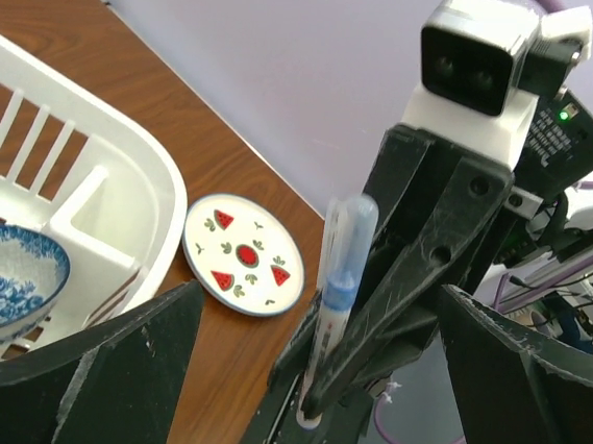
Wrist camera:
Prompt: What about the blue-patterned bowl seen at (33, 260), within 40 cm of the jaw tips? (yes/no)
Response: Yes

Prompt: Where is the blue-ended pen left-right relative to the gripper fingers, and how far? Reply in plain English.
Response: About 1.1 cm right.

